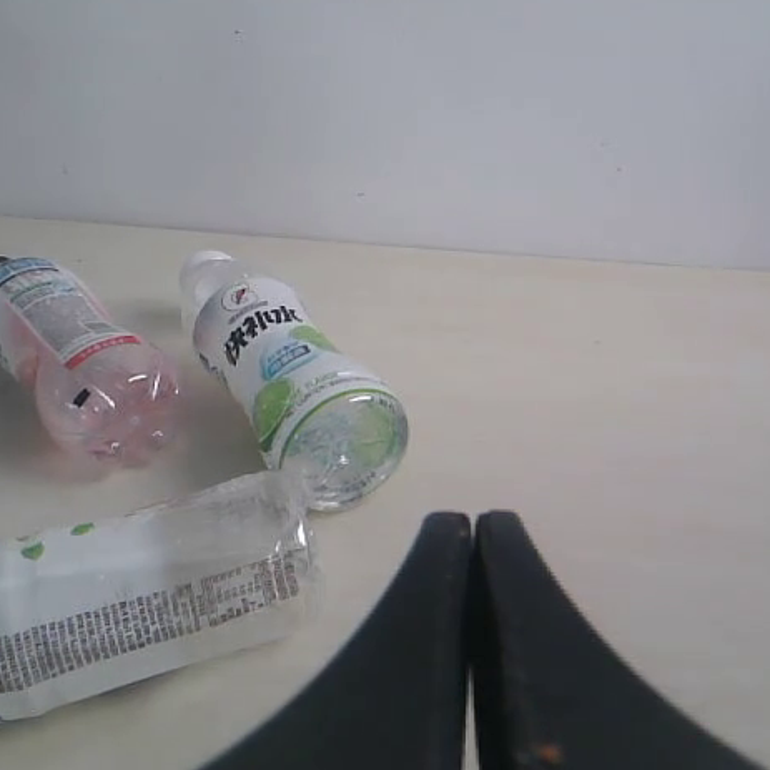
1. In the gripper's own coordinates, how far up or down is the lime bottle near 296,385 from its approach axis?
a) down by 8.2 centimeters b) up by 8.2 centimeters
a
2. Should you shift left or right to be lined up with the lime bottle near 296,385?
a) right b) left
b
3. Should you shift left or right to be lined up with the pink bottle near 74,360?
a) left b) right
a
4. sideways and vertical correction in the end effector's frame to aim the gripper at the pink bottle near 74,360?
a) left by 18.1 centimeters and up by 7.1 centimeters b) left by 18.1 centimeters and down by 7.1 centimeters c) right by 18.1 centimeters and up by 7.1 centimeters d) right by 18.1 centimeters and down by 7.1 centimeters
b
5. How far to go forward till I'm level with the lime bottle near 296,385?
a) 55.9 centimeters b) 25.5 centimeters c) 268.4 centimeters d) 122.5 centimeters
b
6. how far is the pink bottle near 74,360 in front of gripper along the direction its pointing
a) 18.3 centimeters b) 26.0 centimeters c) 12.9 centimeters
b
